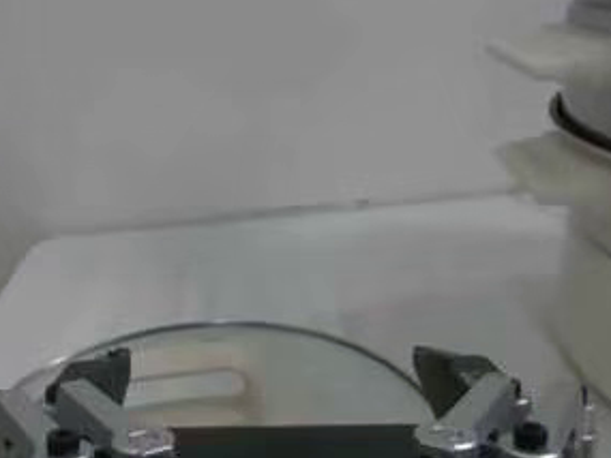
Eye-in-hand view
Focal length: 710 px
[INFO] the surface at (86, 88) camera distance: 25 inches
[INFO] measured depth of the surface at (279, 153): 27 inches
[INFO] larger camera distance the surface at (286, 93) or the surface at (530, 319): the surface at (286, 93)
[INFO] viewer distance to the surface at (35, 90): 25 inches
